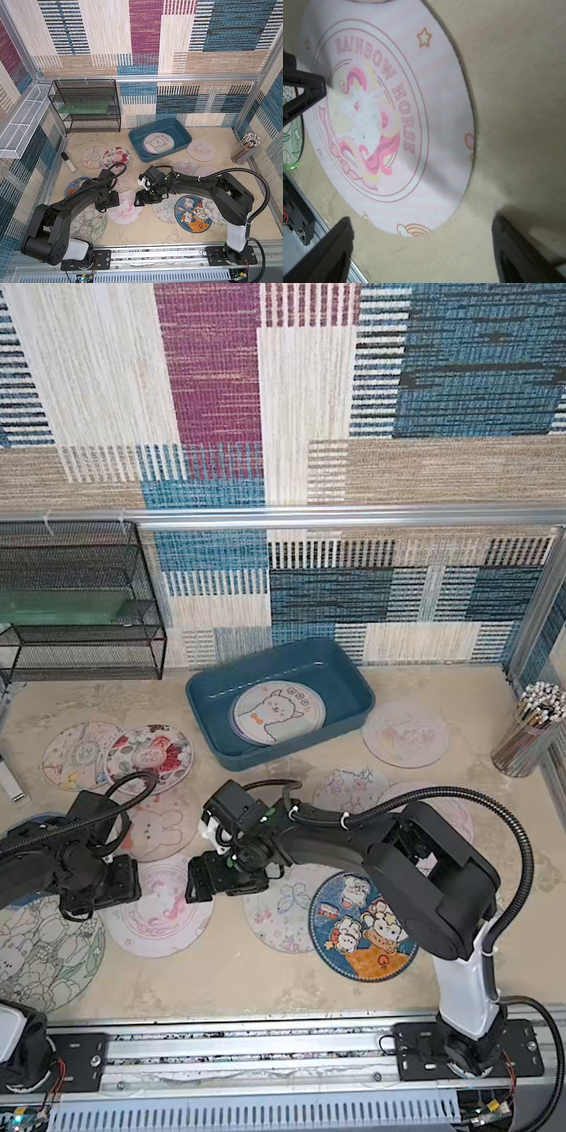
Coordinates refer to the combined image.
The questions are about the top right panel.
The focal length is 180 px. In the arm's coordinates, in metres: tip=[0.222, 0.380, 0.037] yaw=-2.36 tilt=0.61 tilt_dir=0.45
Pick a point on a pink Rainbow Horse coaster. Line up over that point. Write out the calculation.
Pink Rainbow Horse coaster: pixel (391, 111)
Spot straight below the gripper: (445, 203)
Error right in the image: about -0.041 m
Error up in the image: about 0.051 m
Image right, in the arm's axes = (cos(yaw), sin(yaw)) = (cos(-2.36), sin(-2.36)) = (-0.710, -0.704)
Image up, in the arm's axes = (-sin(yaw), cos(yaw)) = (0.704, -0.710)
Move = error right * image right + error up * image up = -0.041 * (-0.710, -0.704) + 0.051 * (0.704, -0.710) = (0.065, -0.007) m
Goal = tip + move = (0.222, 0.380) + (0.065, -0.007) = (0.287, 0.373) m
Distance to move = sqrt(0.065^2 + (-0.007)^2) = 0.065 m
Lined up to begin with (within 0.02 m)? 0.065 >= 0.02, so no
